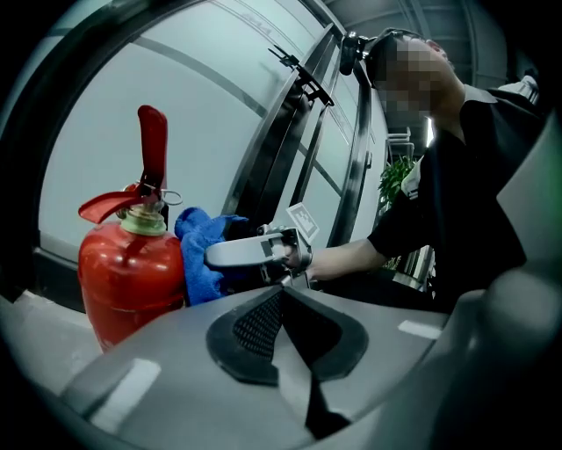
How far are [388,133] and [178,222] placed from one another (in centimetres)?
394.1

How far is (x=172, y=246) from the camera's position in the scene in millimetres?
115

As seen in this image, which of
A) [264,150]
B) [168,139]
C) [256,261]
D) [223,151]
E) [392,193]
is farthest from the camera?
[392,193]

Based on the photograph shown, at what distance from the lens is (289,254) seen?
0.20 m

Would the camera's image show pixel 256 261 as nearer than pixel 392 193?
Yes

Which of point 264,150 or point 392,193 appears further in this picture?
point 392,193

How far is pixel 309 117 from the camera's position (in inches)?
23.85

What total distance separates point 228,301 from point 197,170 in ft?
1.28

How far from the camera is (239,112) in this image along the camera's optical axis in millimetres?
370

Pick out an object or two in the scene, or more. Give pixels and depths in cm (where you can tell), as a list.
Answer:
- cloth (198,250): 11.9 cm
- extinguisher (128,272)

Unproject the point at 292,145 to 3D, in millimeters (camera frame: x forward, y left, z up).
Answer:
(550, -53, 359)

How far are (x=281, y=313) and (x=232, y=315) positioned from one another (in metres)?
0.05

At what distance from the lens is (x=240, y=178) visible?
371 millimetres

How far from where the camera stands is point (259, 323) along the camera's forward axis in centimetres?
7.4

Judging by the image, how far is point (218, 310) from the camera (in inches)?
2.60

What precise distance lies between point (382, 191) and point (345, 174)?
3.313ft

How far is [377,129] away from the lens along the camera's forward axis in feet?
4.67

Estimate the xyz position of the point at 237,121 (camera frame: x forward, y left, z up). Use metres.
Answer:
(0.376, 0.149, 0.352)
